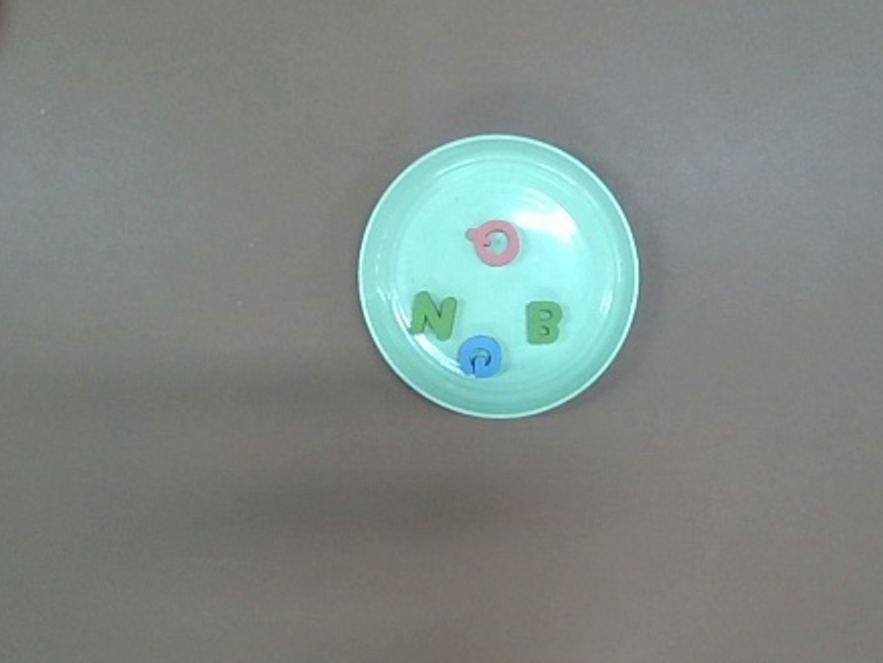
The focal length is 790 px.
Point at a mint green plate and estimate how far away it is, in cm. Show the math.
Location: (498, 271)
Opposite edges: (499, 136), (499, 417)
Apparent size = 417 - 136 = 281 px
Physical size ≈ 19.8 cm
Distance from the camera = focal length * physical size / apparent size = 790 * 19.8 / 281 = 55.7 cm
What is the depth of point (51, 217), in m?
0.577
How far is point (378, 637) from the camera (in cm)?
63.3
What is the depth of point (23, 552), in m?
0.628
